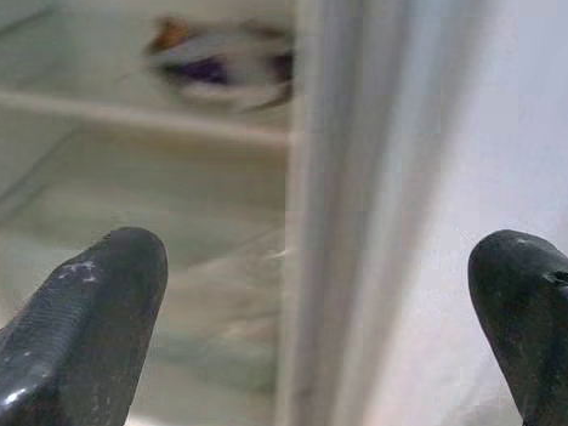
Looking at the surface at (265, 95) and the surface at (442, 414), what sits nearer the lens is the surface at (442, 414).
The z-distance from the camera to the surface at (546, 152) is 0.19 m.
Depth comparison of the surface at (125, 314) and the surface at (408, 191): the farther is the surface at (408, 191).
